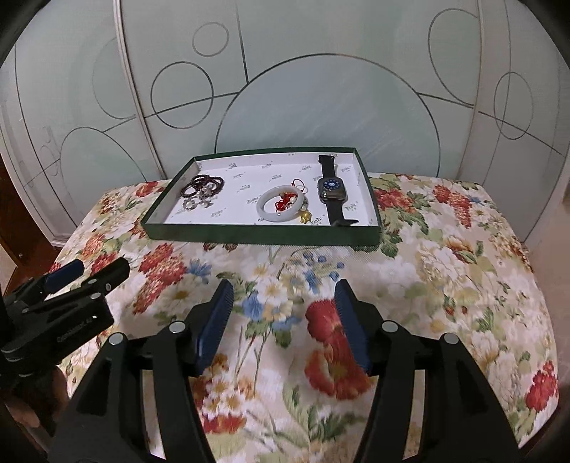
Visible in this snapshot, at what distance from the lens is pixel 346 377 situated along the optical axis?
15.1cm

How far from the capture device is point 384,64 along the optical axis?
0.860 feet

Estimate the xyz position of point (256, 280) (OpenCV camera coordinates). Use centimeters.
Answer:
(-3.0, 5.4, 23.4)

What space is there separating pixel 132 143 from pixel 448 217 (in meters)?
0.67

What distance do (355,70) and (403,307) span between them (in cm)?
35.7

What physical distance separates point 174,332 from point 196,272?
0.19 metres

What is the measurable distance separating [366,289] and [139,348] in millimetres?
207

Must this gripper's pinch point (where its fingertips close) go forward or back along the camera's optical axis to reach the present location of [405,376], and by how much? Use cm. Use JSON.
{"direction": "back", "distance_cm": 8.0}

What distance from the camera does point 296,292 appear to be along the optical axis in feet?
0.72

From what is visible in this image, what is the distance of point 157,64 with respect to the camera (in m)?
0.28

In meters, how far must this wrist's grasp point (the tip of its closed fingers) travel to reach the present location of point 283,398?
0.10

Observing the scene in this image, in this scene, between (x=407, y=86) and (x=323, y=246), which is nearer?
(x=323, y=246)

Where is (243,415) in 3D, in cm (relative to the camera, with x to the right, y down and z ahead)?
(-3.4, 15.5, 13.2)

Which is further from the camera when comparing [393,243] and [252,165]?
[252,165]

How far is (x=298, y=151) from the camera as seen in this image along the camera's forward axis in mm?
384

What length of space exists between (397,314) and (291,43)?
0.41 m

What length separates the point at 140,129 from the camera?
1.249 ft

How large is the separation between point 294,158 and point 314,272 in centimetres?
24.0

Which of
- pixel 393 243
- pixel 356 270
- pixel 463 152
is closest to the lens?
pixel 356 270

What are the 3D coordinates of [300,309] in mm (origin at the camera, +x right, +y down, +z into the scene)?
(16, 77, 205)

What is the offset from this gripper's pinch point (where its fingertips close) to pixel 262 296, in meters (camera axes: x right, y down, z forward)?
(-0.024, 0.032, 0.089)

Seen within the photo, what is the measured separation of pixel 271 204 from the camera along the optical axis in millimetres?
321

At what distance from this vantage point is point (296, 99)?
0.33 meters

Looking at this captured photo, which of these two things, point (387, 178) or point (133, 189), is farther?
point (133, 189)

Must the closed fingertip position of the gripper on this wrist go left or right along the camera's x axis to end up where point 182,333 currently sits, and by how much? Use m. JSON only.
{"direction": "left", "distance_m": 0.040}

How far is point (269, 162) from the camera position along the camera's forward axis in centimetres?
40.4

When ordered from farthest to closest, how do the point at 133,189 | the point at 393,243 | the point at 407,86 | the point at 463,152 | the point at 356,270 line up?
the point at 133,189 → the point at 463,152 → the point at 407,86 → the point at 393,243 → the point at 356,270
